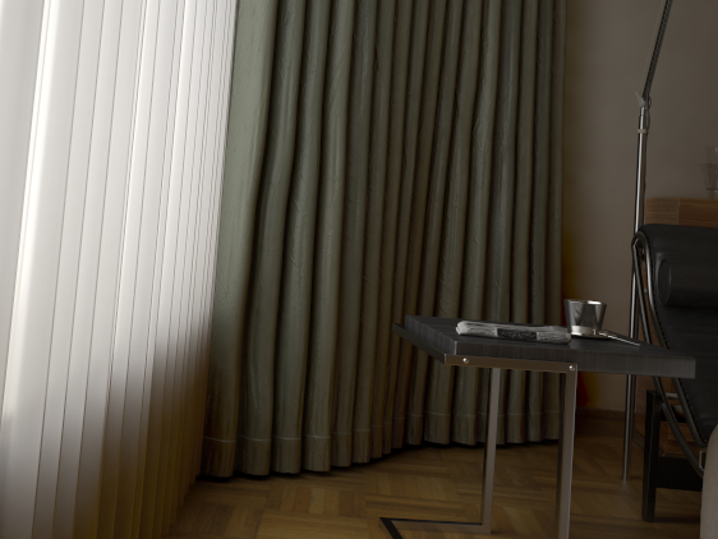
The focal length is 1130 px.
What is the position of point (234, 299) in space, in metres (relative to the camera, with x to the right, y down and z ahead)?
(-0.34, 0.08, 3.15)

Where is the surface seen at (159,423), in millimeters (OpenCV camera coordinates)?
(-402, 305, 2315)

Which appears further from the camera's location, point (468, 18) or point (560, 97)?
point (560, 97)

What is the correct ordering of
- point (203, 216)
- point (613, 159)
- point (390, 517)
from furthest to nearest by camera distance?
point (613, 159), point (390, 517), point (203, 216)

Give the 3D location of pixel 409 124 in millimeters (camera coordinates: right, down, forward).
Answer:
(163, -462, 3610)

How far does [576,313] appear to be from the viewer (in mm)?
2695

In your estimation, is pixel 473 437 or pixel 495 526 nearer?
pixel 495 526

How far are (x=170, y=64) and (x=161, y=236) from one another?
321mm

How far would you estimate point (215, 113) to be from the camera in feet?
8.90

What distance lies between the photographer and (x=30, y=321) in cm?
126

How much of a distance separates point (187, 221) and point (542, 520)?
1347mm

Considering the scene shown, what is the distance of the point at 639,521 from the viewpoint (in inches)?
127

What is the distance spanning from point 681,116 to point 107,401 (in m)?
3.17

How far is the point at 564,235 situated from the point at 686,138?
0.60 m

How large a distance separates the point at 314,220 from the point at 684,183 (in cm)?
177

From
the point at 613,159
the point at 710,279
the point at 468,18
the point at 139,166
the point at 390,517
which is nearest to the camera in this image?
the point at 139,166

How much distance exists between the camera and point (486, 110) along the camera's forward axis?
3.88m

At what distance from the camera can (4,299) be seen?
1.10m

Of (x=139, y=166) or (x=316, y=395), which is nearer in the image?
(x=139, y=166)

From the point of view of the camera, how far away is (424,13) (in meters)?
3.59

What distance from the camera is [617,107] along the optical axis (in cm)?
438

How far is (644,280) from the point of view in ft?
14.3

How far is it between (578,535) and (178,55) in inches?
66.4
